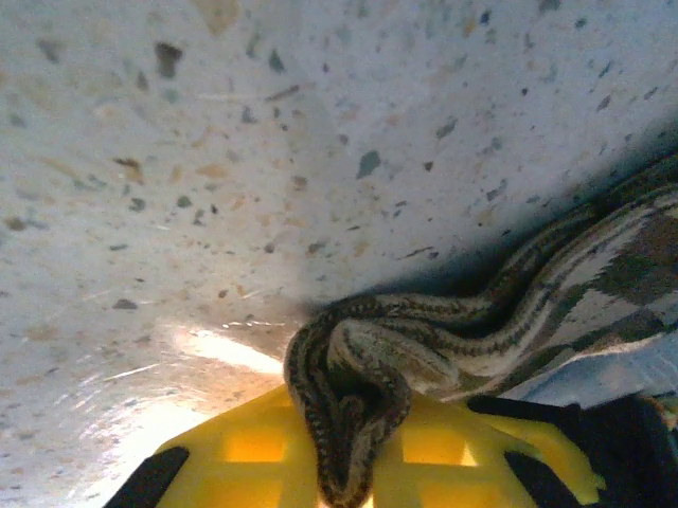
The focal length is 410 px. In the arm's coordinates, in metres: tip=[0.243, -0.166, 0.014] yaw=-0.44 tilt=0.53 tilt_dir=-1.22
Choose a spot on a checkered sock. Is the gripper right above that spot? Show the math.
Checkered sock: pixel (424, 349)
Spot straight below the gripper: (331, 374)
Gap right in the image ≈ 0.017 m
Gap up in the image ≈ 0.019 m
Image right, in the arm's axes = (cos(yaw), sin(yaw)) = (cos(-0.44), sin(-0.44)) = (0.905, -0.426)
Image up, in the arm's axes = (-sin(yaw), cos(yaw)) = (0.426, 0.905)
Move = gap right × image right + gap up × image up = 0.017 × (0.905, -0.426) + 0.019 × (0.426, 0.905) = (0.023, 0.010) m
Goal = tip + move = (0.243, -0.166) + (0.023, 0.010) = (0.266, -0.156) m
Length of the move = √(0.023² + 0.010²) = 0.025 m
Lined up (within 0.02 m)? 0.025 ≥ 0.02, so no
